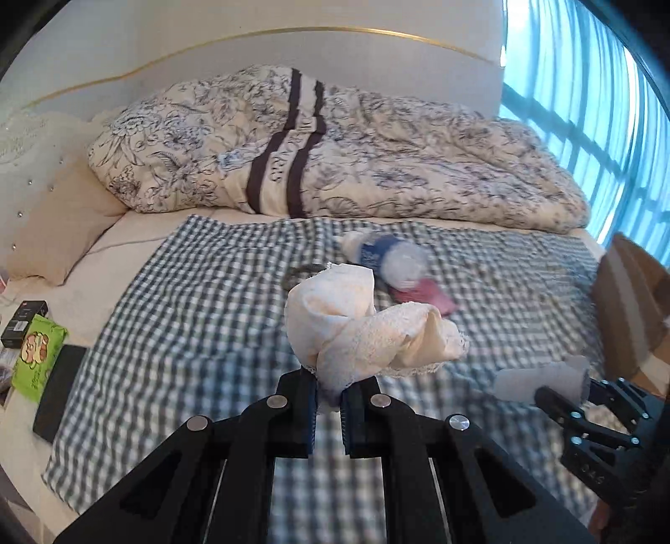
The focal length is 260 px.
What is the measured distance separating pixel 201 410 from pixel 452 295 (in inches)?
13.53

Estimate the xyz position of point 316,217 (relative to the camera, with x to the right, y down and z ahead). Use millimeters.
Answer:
(-17, -129, 469)

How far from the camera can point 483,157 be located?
593mm

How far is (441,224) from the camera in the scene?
0.48 meters

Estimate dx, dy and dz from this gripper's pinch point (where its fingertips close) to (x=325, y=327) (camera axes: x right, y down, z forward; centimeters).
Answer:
(0.0, -2.0, -3.6)

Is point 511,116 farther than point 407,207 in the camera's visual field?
Yes

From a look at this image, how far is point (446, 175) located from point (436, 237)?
0.588ft

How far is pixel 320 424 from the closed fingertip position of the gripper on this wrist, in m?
0.12

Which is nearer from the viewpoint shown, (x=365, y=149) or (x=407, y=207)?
(x=407, y=207)

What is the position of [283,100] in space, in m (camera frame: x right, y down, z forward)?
(-0.123, -0.553, 0.612)

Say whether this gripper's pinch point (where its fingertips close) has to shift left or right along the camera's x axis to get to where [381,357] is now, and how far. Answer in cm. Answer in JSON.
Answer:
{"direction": "right", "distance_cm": 2.0}

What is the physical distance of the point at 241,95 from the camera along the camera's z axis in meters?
0.59

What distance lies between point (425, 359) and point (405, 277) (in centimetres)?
23.7

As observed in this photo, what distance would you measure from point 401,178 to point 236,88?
58.7 cm

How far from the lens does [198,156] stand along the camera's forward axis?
0.56 m

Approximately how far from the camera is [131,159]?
473 mm

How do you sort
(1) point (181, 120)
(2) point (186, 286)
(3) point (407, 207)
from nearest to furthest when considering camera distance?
(2) point (186, 286)
(3) point (407, 207)
(1) point (181, 120)

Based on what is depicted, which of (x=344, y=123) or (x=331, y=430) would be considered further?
(x=344, y=123)

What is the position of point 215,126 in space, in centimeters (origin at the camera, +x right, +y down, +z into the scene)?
(-31.8, -46.7, 59.6)

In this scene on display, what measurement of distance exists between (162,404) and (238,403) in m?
0.09

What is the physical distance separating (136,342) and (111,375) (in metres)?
0.06

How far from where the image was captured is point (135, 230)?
1.574 feet

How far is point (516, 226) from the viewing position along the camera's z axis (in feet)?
1.58

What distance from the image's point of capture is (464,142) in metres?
0.63

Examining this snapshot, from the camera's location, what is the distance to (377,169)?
0.52 m

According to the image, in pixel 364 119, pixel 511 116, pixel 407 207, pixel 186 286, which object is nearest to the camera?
pixel 186 286

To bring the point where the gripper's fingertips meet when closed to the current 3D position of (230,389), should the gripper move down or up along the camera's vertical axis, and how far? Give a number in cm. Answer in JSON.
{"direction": "down", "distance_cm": 6.7}
